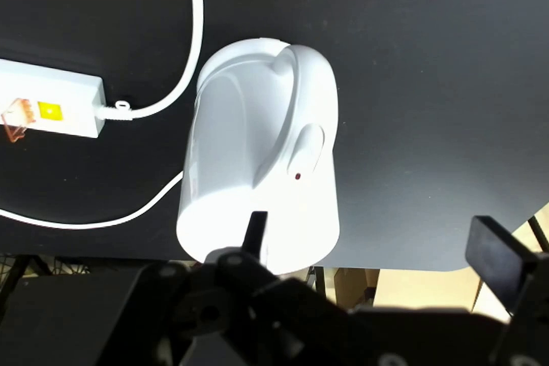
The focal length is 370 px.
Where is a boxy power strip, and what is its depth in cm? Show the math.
Pixel: (31, 97)
Edge pixels: (31, 128), (42, 66)
Apparent size = sqrt((42 - 31)^2 + (128 - 66)^2) = 63 px
Physical size ≈ 6.0 cm
Depth = focal length * physical size / apparent size = 370 * 6.0 / 63 = 35.2 cm
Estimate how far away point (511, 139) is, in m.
0.464
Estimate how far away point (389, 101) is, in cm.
40.9
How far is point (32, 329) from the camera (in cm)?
86.0
